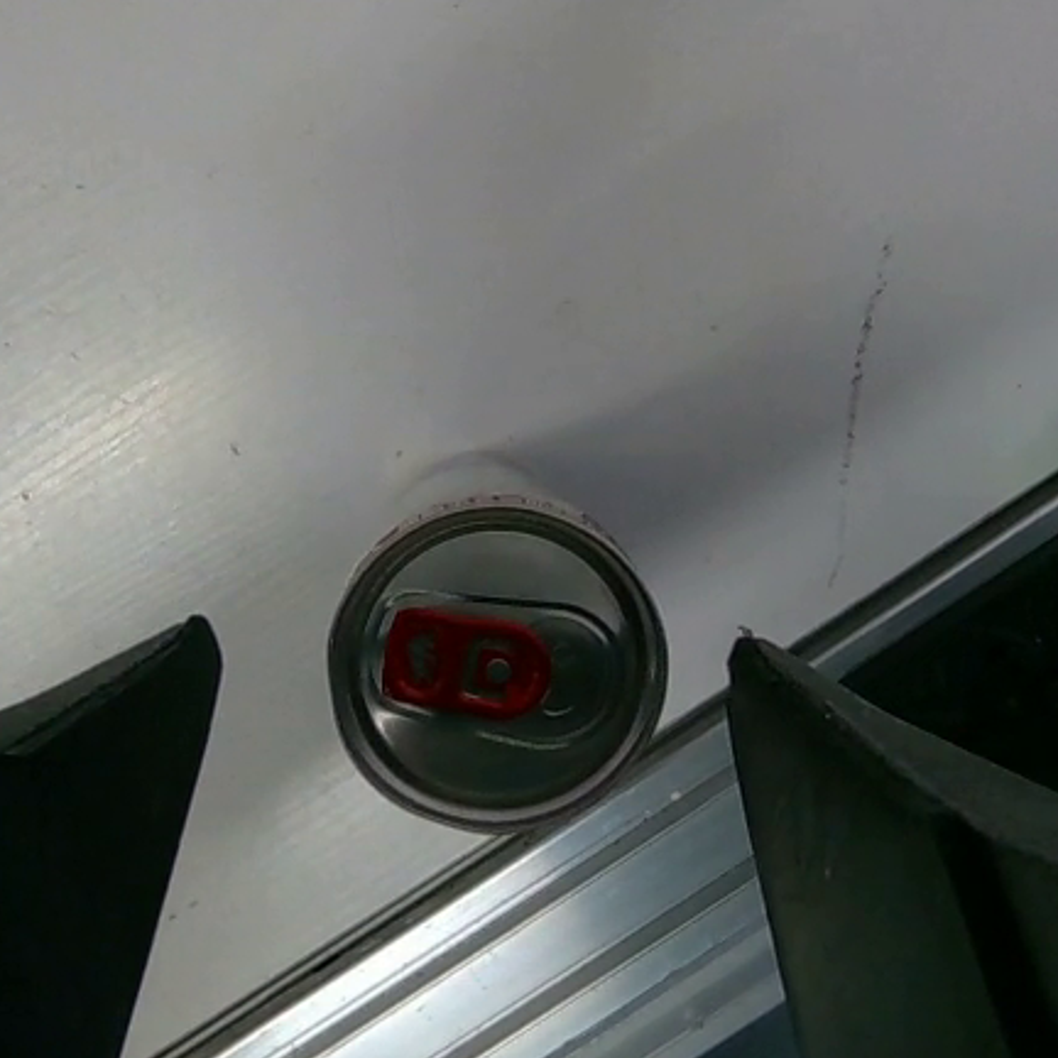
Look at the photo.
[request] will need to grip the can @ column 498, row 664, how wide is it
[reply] 51 mm
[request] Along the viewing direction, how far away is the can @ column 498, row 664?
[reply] 143 mm
